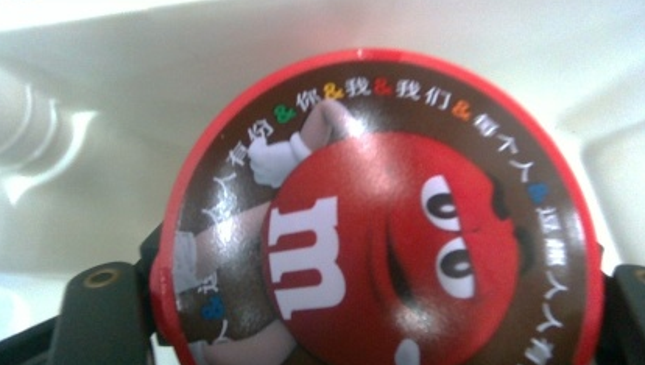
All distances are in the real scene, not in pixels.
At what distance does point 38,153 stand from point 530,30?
10.5 cm

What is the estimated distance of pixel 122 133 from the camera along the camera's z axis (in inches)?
3.18

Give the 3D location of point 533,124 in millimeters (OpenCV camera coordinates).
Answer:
(32, -9, 51)

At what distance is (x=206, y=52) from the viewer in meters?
0.06

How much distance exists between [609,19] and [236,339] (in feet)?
0.33

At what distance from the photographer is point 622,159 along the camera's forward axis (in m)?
0.12

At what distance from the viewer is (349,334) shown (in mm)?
45

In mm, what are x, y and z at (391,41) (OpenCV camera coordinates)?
(14, -29, 69)

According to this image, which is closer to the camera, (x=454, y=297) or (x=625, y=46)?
(x=454, y=297)

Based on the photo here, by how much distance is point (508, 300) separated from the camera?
4.6cm

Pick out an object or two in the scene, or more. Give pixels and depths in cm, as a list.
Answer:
- round red candy tin (382,222): 4.8 cm

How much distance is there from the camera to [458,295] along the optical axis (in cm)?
4.6

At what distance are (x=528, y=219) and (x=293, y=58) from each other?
2.01 inches

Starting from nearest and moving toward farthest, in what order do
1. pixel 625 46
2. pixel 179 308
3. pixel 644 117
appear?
pixel 179 308 → pixel 625 46 → pixel 644 117

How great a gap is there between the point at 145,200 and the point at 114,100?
0.04 meters

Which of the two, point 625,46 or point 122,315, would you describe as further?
point 625,46

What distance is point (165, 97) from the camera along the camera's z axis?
0.240 feet

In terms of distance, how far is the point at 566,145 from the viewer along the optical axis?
5.15 inches
